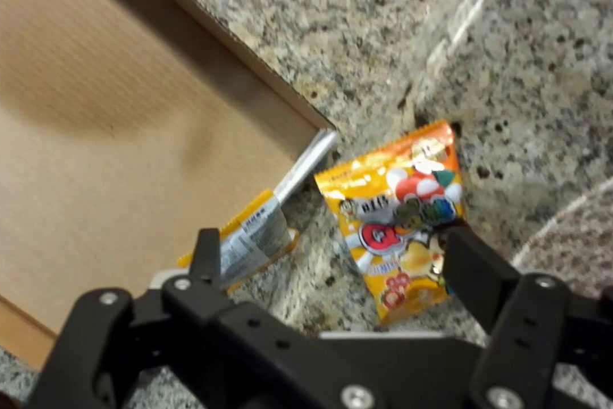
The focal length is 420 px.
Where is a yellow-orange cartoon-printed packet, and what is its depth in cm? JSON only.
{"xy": [393, 192], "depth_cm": 26.4}
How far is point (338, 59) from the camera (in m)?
0.377
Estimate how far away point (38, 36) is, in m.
0.361
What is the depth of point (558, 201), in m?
0.286
